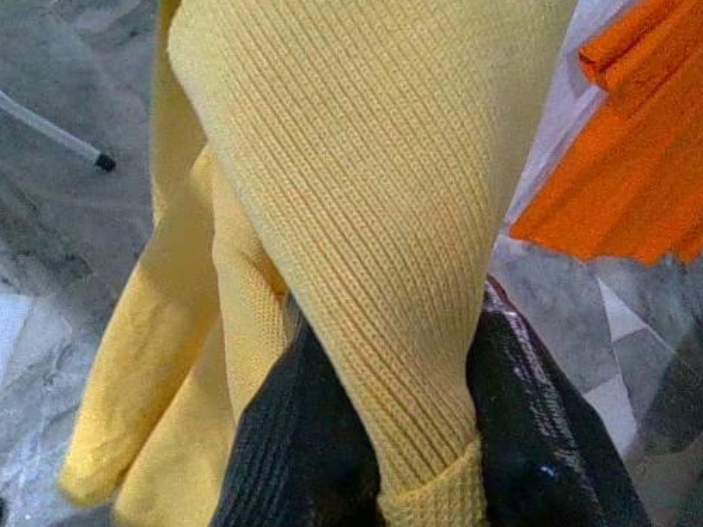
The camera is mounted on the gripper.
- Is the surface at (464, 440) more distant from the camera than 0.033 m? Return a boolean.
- True
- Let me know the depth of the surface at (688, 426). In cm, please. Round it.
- 106 cm
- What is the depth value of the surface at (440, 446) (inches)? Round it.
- 2 in
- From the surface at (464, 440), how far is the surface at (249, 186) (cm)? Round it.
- 4 cm
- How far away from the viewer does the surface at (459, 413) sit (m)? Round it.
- 0.06 m
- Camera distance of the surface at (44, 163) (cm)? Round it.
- 103 cm
